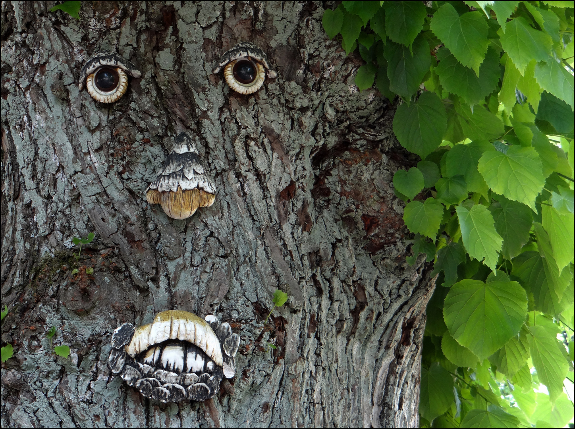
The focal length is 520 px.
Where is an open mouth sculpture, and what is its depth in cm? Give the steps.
Position in the image: (174, 356)
Edges: (108, 358), (236, 352)
Size in pixels = √((236 - 108)² + (358 - 352)²) = 128 px
Real size ≈ 15.5 cm
Depth = focal length × real size / size in pixels = 520 × 15.5 / 128 = 63.0 cm
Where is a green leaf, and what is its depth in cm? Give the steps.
Position in the image: (485, 314)
Edges: (445, 323), (527, 303)
Size in pixels = √((527 - 445)² + (323 - 303)²) = 84 px
Real size ≈ 11.3 cm
Depth = focal length × real size / size in pixels = 520 × 11.3 / 84 = 70.0 cm
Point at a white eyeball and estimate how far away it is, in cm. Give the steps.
Position in the image: (107, 76)
Edges: (79, 87), (134, 65)
Size in pixels = √((134 - 79)² + (87 - 65)²) = 59 px
Real size ≈ 8.0 cm
Depth = focal length × real size / size in pixels = 520 × 8.0 / 59 = 70.5 cm
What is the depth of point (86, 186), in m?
0.697
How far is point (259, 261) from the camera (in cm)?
70.4
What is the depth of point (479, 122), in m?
0.723
